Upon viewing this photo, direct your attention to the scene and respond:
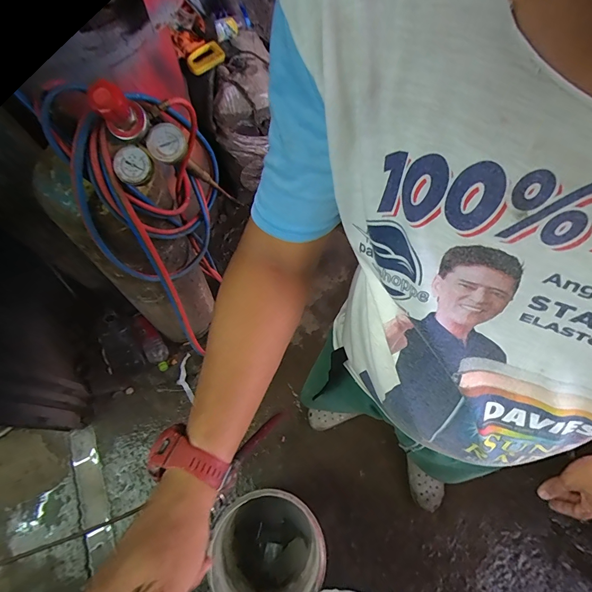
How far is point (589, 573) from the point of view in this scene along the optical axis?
46.07 inches

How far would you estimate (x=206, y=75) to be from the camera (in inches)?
45.90

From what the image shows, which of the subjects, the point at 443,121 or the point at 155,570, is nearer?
the point at 443,121

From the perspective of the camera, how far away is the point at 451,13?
17.6 centimetres

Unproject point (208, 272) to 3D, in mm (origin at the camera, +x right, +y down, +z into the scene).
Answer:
(-327, -87, 1325)

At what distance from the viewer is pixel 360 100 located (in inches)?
8.69

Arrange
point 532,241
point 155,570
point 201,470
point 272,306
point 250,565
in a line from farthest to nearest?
1. point 250,565
2. point 272,306
3. point 201,470
4. point 155,570
5. point 532,241

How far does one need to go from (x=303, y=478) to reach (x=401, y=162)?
1.218m

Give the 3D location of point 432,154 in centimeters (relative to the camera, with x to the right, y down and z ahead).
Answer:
(8.2, -8.5, 21.1)

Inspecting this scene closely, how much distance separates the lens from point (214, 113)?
125.4 cm

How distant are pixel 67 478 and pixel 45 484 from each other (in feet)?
0.328

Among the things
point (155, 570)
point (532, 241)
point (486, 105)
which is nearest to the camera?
point (486, 105)

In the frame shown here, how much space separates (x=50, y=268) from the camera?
1.207 meters

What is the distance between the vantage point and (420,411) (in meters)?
0.362

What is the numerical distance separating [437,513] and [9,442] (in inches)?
60.19

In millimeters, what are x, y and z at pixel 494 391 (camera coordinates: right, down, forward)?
(172, 82, 305)

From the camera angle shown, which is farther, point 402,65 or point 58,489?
point 58,489

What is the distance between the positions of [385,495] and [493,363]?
1158 mm

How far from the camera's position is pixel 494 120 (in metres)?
0.183

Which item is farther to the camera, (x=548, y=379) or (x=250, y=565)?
(x=250, y=565)

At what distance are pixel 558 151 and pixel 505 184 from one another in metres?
0.028

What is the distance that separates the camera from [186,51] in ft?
3.758

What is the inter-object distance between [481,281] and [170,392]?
4.268ft
